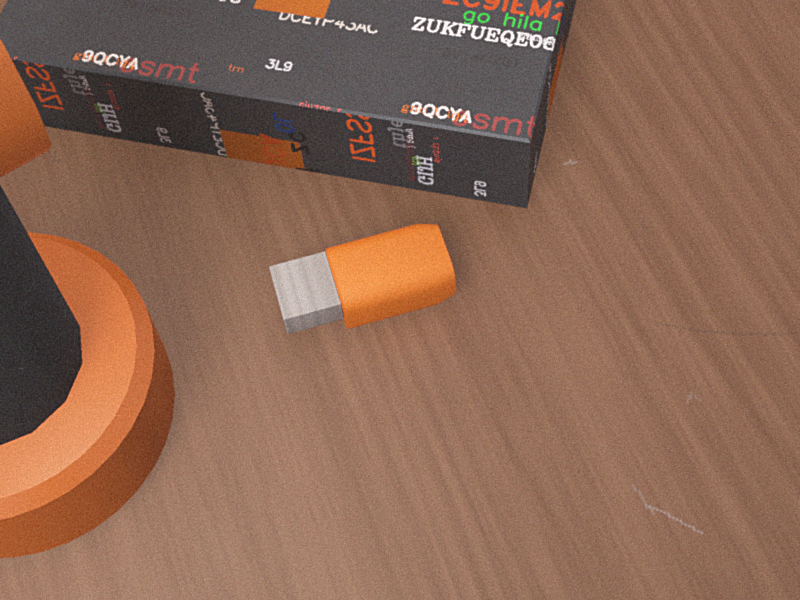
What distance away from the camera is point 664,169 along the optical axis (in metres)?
0.41

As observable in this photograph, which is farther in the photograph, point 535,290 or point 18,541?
point 535,290

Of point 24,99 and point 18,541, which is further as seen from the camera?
point 18,541

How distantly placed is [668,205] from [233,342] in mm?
142

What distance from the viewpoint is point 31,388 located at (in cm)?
32.8

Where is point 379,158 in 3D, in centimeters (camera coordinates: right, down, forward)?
(-0.6, -4.4, 40.3)

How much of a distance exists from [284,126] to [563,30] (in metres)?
0.10

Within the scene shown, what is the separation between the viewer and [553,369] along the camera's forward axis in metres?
0.38

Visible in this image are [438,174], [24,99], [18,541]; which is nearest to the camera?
[24,99]

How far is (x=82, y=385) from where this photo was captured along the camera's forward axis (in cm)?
34.6

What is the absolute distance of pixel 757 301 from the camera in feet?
1.27

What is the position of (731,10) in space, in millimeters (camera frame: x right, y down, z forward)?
(114, -100, 444)

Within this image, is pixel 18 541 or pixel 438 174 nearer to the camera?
pixel 18 541

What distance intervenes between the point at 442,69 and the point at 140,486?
15.3cm

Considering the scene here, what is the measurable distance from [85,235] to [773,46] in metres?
0.24

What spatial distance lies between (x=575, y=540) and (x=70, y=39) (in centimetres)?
21.9

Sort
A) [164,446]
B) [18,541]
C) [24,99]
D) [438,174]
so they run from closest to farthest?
1. [24,99]
2. [18,541]
3. [164,446]
4. [438,174]

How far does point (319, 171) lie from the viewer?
1.371 feet

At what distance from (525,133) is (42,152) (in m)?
0.16

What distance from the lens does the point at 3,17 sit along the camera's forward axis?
41.4cm

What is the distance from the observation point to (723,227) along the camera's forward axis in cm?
40.0

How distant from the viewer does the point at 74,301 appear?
1.179 feet

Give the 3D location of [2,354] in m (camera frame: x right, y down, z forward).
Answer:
(-0.096, 0.013, 0.310)
